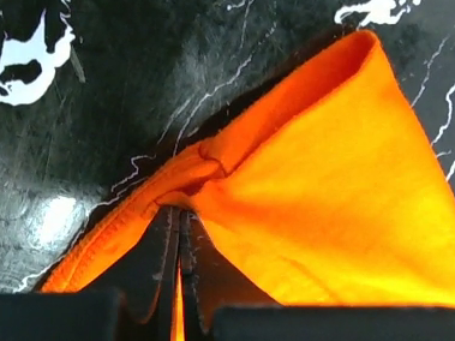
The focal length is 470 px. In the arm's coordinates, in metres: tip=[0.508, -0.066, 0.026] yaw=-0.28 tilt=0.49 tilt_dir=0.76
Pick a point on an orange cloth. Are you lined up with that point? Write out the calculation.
Orange cloth: pixel (319, 192)
Going straight down, the gripper lands at: (172, 202)
Error right in the image: about 0.046 m
Error up in the image: about 0.006 m
Image right, in the arm's axes = (cos(yaw), sin(yaw)) = (cos(-0.28), sin(-0.28)) = (0.961, -0.276)
Image up, in the arm's axes = (-sin(yaw), cos(yaw)) = (0.276, 0.961)
Move = error right * image right + error up * image up = 0.046 * (0.961, -0.276) + 0.006 * (0.276, 0.961) = (0.046, -0.007) m
Target = tip + move = (0.508, -0.066) + (0.046, -0.007) = (0.554, -0.073) m
Length of the move = sqrt(0.046^2 + (-0.007)^2) = 0.047 m
Lined up (within 0.02 m)? 0.047 >= 0.02, so no
